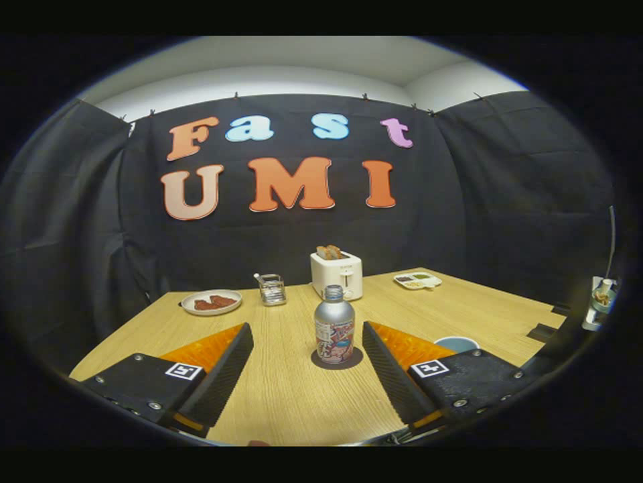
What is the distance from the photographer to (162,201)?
0.74 metres

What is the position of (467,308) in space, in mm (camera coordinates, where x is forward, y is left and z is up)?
(476, -406, -201)

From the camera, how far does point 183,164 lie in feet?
2.46

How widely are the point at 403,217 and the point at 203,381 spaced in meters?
1.00

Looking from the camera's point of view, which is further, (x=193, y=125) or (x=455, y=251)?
(x=455, y=251)

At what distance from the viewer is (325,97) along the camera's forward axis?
850 millimetres

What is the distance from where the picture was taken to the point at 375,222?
36.33 inches

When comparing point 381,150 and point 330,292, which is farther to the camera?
point 381,150

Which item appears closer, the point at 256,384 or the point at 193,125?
the point at 256,384

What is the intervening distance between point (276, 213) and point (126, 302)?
2.756 feet

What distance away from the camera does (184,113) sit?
72.3 cm

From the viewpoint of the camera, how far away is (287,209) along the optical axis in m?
0.85

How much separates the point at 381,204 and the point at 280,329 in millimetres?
712

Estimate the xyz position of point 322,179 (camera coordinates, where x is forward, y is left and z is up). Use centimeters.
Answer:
(86.6, -0.8, 29.0)

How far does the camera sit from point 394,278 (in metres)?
0.82

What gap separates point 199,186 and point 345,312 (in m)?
0.80

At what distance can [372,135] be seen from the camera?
0.90 meters
